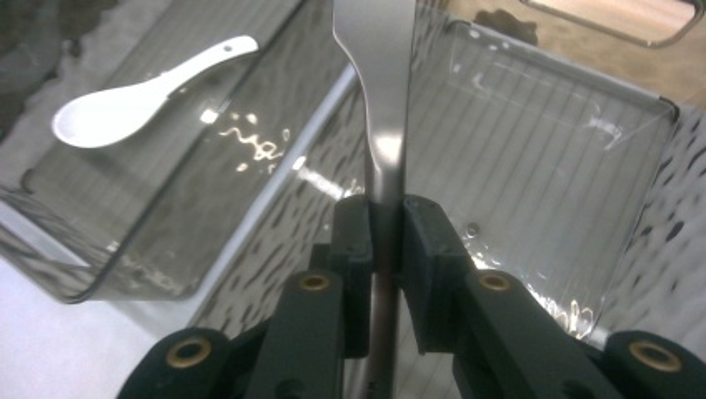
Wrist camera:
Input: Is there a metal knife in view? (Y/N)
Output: Y.
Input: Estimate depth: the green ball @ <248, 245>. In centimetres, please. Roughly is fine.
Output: I don't see a green ball.
